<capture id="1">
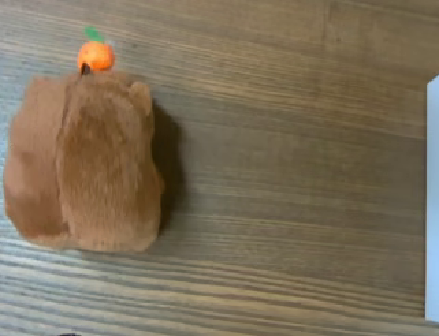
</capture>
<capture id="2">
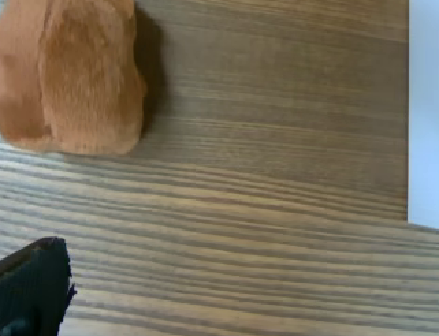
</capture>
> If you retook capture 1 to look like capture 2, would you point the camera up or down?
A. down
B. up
A
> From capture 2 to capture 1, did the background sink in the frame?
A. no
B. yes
B
